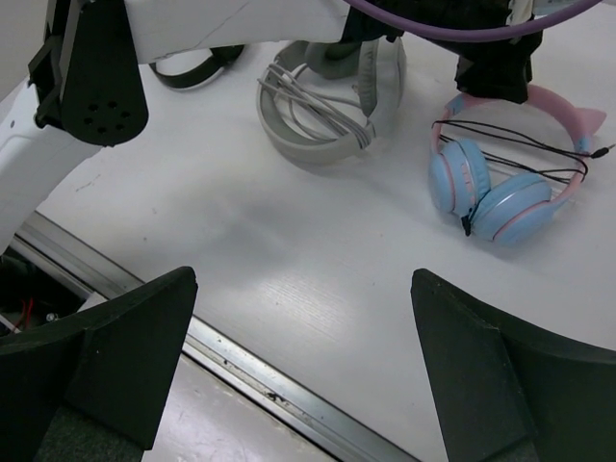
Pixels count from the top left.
Input: How far past the fingertips, in the pointing direction, is the blue earcup at [514, 209]? Use m.
Output: 0.180 m
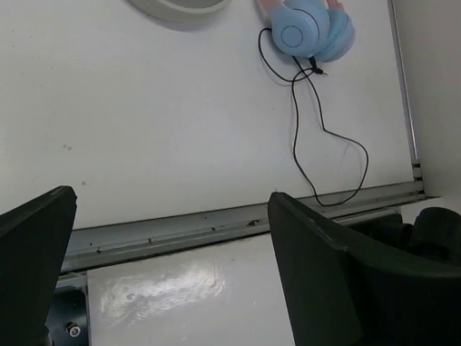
Input: How far past the fingertips, in the pointing direction, is the headphones at [309, 30]? Use m.
Output: 0.370 m
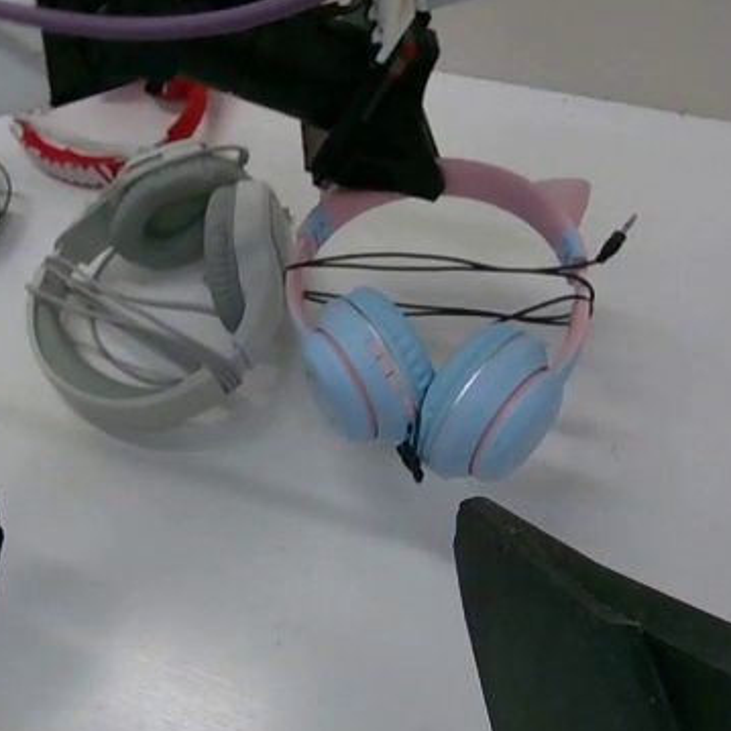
Input: How far past the fingertips, in the pointing direction, is the blue earcup at [369, 367]? Use m.
Output: 0.205 m
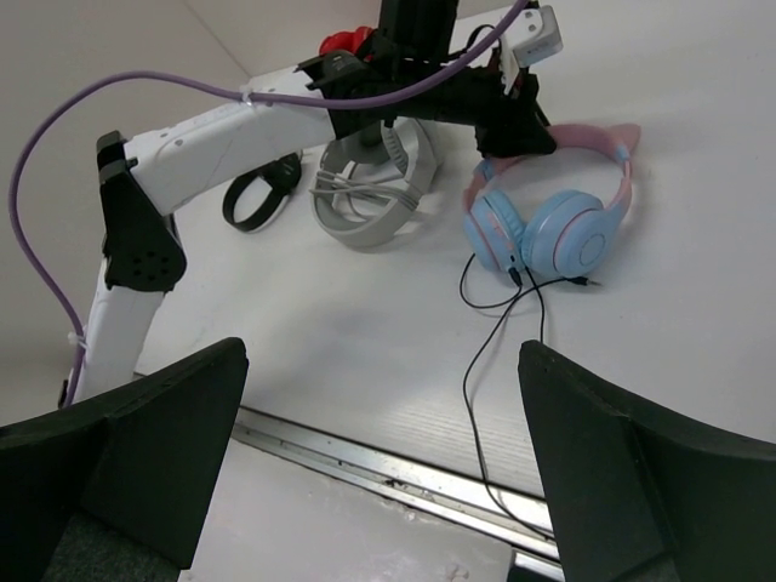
Input: How far past the fingertips, in the pointing direction, is the blue earcup at [551, 224]? Use m.
Output: 0.249 m
